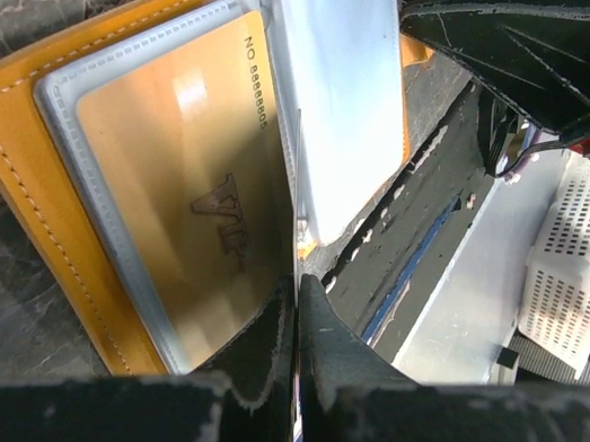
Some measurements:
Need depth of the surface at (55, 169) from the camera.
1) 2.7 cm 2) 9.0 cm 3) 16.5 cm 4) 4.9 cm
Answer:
2
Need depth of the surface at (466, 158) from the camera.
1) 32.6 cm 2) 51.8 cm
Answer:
1
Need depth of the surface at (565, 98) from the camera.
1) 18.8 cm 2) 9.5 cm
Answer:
1
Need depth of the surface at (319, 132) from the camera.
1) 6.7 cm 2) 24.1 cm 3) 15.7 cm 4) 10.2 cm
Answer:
3
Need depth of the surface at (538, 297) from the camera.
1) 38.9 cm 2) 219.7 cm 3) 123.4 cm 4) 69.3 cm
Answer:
4
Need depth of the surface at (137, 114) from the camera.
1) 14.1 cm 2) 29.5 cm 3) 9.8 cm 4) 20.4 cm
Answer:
3
